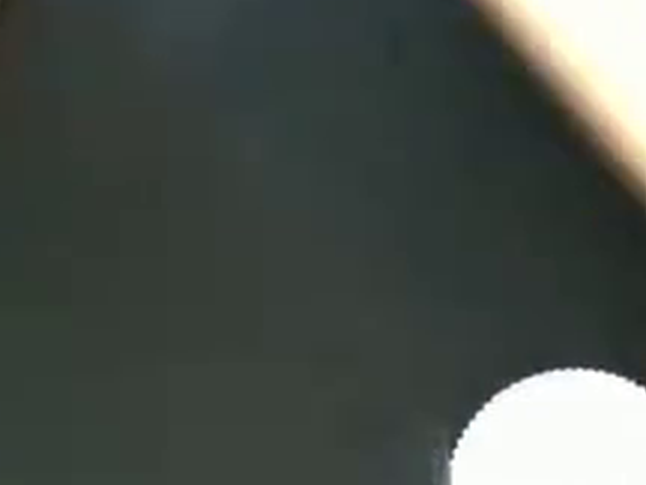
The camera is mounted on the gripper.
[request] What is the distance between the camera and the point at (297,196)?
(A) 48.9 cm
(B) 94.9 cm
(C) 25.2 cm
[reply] (C)
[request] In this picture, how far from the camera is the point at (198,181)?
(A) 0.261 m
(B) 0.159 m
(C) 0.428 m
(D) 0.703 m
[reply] (A)
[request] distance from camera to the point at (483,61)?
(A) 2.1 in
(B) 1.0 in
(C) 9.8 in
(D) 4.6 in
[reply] (C)
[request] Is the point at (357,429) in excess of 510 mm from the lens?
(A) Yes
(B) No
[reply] (B)
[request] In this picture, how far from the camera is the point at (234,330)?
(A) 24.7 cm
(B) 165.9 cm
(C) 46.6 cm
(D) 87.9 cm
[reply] (A)
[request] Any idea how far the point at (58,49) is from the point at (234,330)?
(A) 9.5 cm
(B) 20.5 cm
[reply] (A)
